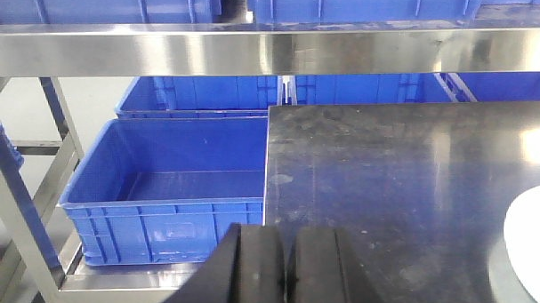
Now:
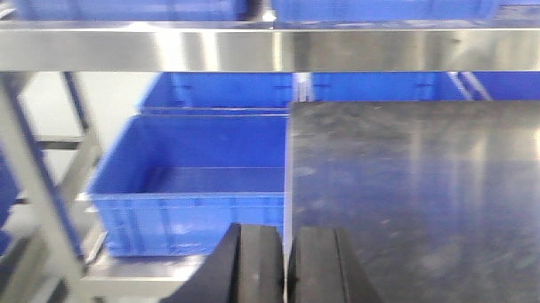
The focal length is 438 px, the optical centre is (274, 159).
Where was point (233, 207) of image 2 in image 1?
[215, 213]
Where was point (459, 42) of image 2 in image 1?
[442, 43]
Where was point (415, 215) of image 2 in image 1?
[397, 224]
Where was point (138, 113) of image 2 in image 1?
[117, 117]
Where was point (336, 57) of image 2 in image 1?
[316, 59]
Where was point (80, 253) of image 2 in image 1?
[58, 264]
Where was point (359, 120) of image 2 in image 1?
[340, 124]
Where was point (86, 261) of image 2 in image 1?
[64, 272]
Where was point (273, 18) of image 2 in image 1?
[251, 19]
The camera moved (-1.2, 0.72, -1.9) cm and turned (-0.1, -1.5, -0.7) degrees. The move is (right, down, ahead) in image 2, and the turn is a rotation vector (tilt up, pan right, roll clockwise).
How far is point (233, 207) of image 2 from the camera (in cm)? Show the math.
In image 1: (215, 213)
Lens distortion: small
Without the rotation = (215, 213) rotated by (0.1, 1.5, 0.7) degrees = (226, 211)
Disparity in x = 226 - 233 = -7 px, too small to triangulate
Depth ≈ 86.3 cm
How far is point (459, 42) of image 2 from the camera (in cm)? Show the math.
In image 1: (442, 43)
Lens distortion: small
Without the rotation = (442, 43) rotated by (0.1, 1.5, 0.7) degrees = (457, 43)
Disparity in x = 457 - 459 = -2 px, too small to triangulate
Depth ≈ 58.2 cm
